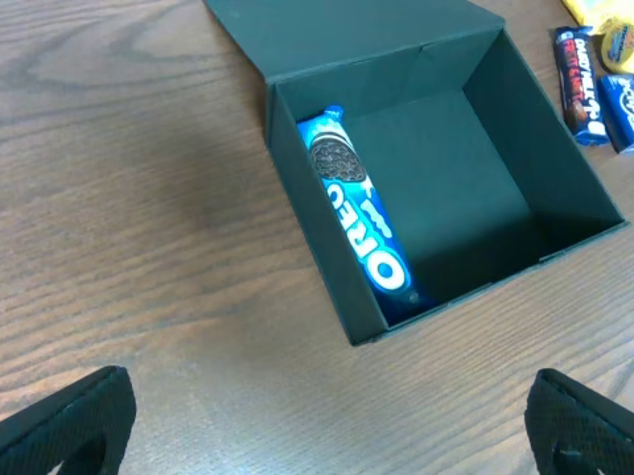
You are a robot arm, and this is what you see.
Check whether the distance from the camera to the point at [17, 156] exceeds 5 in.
Yes

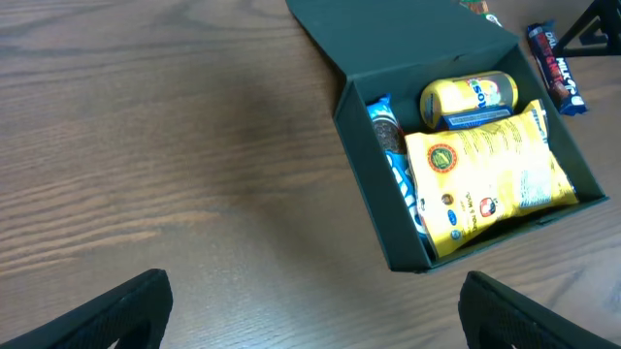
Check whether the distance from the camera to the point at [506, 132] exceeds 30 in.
No

